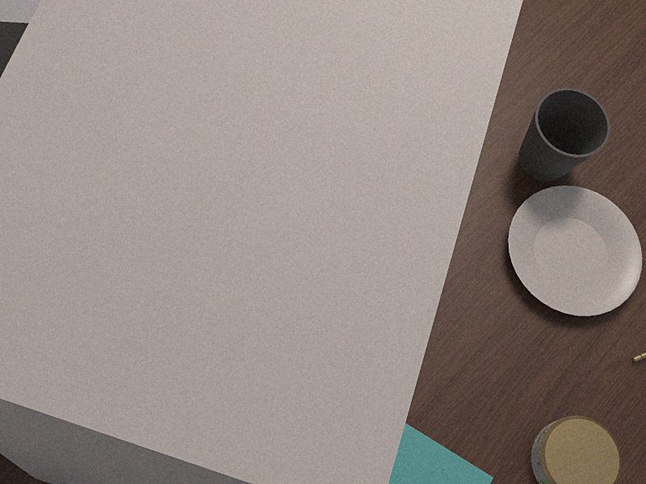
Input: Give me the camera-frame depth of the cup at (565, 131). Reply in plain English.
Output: Roughly 107.1 cm.
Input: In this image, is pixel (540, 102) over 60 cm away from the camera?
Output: yes
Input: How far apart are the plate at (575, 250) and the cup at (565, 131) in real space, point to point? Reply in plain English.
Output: It's about 13.9 cm.
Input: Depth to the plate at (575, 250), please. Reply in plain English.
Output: Estimated at 104.6 cm.
